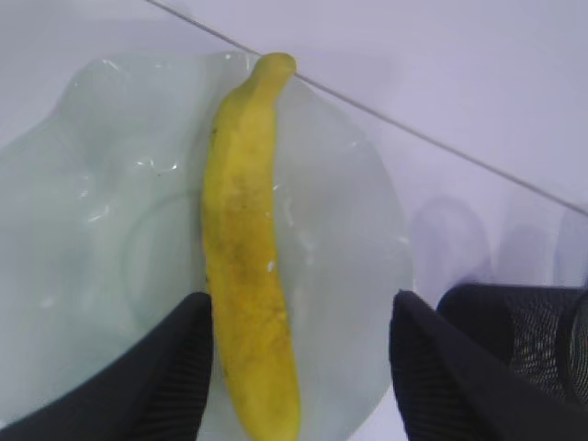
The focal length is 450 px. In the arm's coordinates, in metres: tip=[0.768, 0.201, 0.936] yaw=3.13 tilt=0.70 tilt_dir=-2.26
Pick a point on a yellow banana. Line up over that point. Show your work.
Yellow banana: pixel (243, 267)
Spot straight below the gripper: (169, 299)
Offset right in the picture ≈ 0.031 m
Offset up in the picture ≈ 0.017 m
Picture right, in the arm's axes = (cos(yaw), sin(yaw)) = (cos(3.13), sin(3.13)) = (-1.000, 0.012)
Picture up, in the arm's axes = (-sin(yaw), cos(yaw)) = (-0.012, -1.000)
Move = offset right * picture right + offset up * picture up = 0.031 * (-1.000, 0.012) + 0.017 * (-0.012, -1.000) = (-0.031, -0.017) m
Target = tip + move = (0.768, 0.201) + (-0.031, -0.017) = (0.737, 0.184) m
Distance to move = sqrt((-0.031)^2 + (-0.017)^2) = 0.035 m
Lined up already (within 0.02 m)? 0.035 >= 0.02, so no
